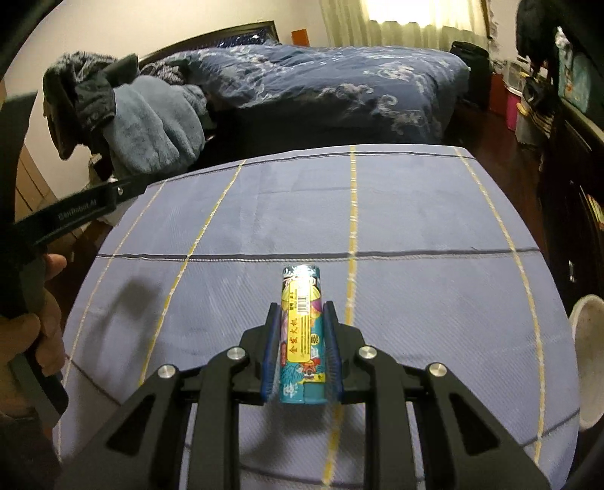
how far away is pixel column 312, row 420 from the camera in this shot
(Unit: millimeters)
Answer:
110 millimeters
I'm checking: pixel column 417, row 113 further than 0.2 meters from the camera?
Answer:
yes
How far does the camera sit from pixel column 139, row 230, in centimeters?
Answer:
27.0 centimeters
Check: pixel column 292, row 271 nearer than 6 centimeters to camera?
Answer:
no
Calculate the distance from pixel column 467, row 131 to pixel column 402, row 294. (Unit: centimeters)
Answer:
189.1 centimeters
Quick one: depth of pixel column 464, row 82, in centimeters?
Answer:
81.8 centimeters
